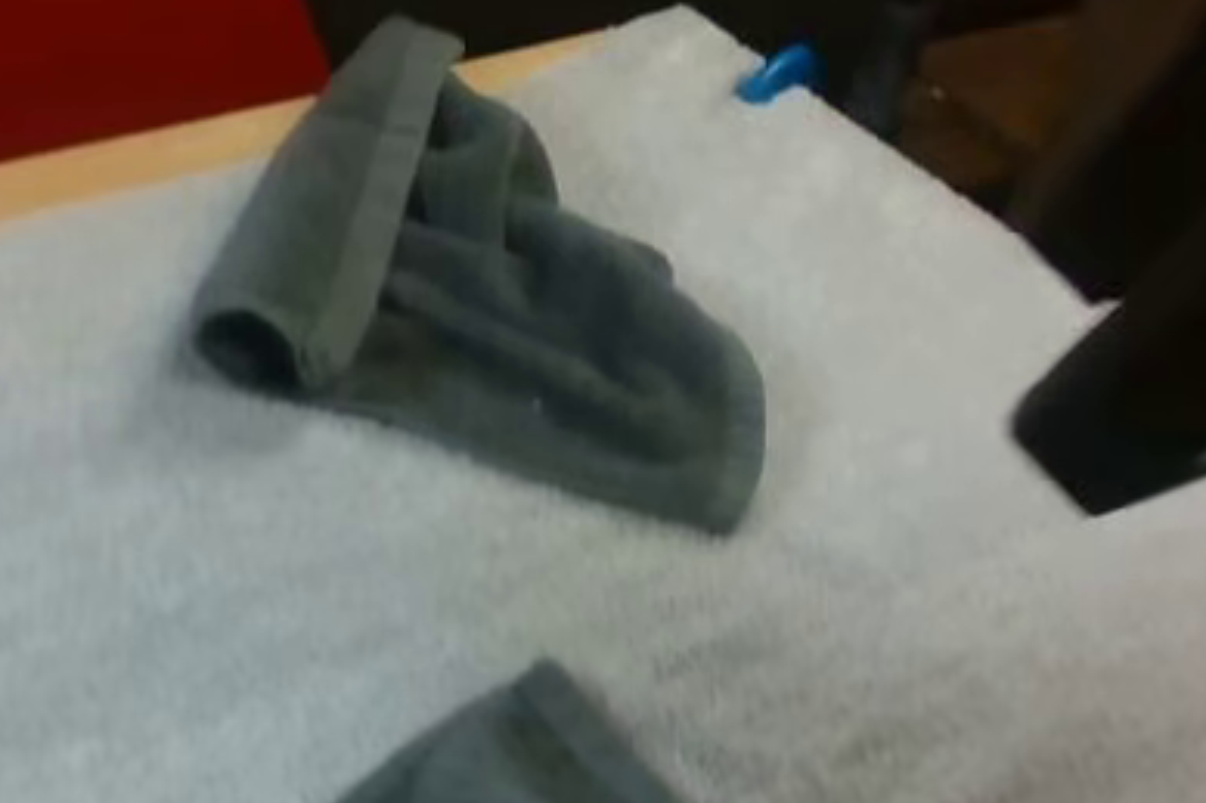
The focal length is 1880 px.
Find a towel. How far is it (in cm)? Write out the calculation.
Position in the image: (401, 277)
Opposite edges: (262, 181), (734, 335)
Size in pixels = √((734 - 262)² + (335 - 181)²) = 496 px
Physical size ≈ 16.8 cm
Distance = focal length × physical size / size in pixels = 1880 × 16.8 / 496 = 63.7 cm
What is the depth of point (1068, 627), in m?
0.59
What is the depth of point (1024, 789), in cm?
53.1
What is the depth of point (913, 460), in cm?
63.1
